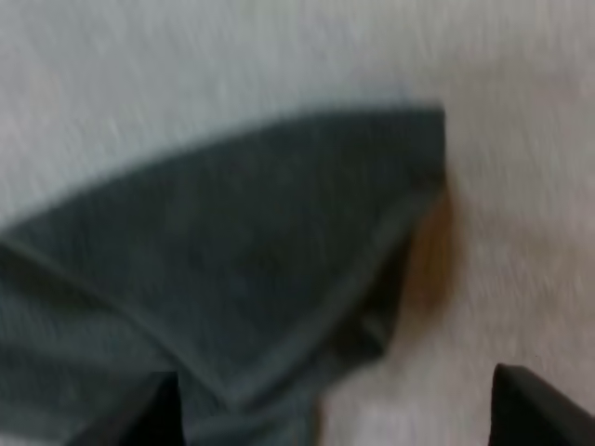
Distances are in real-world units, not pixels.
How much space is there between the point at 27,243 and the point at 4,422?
8.7 centimetres

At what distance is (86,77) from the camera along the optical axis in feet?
0.996

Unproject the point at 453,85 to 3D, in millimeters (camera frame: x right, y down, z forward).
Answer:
(78, -77, 297)

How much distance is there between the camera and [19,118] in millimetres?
303

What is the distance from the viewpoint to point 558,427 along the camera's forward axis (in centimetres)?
8.5

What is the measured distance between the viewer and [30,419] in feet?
0.898

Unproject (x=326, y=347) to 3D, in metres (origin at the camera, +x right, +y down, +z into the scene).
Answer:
(0.010, 0.053, 0.258)

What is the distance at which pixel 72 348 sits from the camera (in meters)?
0.271

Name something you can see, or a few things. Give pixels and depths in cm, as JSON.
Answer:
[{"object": "crumpled dark grey-green terry towel", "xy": [232, 252], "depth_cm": 26.0}]

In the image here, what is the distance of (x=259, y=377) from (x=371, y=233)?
3.29 inches

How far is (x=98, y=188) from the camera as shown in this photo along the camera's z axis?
299 mm

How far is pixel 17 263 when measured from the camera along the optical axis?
0.269 metres

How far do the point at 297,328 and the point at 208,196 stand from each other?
7.3 centimetres

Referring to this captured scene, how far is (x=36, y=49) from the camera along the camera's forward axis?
1.002 ft

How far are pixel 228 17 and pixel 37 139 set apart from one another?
12.0cm
